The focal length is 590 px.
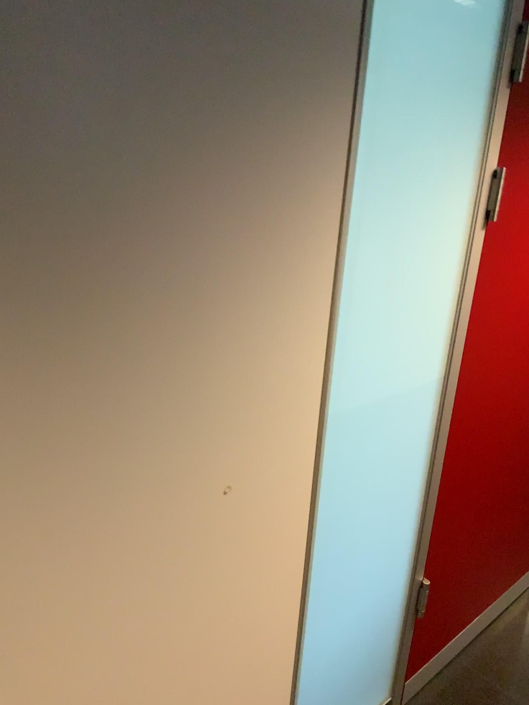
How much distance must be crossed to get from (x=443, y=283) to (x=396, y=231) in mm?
241

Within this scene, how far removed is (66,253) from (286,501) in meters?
0.68

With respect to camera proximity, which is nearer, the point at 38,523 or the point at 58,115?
the point at 58,115

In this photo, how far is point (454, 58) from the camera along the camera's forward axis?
1159 mm

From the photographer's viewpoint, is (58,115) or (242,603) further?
(242,603)

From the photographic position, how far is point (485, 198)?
137cm

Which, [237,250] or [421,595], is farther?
[421,595]

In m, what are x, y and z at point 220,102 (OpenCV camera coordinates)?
(-0.06, -0.33, 0.81)

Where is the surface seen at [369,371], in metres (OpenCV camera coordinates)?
(0.22, 0.06, 1.25)

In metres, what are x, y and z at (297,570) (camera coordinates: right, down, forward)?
(0.07, 0.48, 1.26)

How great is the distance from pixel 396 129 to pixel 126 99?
22.5 inches

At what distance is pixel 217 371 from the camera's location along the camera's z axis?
3.08 feet

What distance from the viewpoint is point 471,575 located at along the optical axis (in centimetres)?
200

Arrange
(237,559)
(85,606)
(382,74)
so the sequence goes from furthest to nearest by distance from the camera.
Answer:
1. (237,559)
2. (382,74)
3. (85,606)

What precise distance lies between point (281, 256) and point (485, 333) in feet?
2.59

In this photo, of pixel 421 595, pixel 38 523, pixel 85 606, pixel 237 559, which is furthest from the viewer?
pixel 421 595

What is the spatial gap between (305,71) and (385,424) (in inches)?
30.9

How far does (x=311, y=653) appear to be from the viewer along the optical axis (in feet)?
4.54

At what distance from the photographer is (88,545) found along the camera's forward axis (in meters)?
0.86

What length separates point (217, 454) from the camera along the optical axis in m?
0.99

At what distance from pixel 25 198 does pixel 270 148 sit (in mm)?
382

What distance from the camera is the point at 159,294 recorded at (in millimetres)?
826

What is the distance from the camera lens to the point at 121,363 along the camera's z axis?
813 millimetres
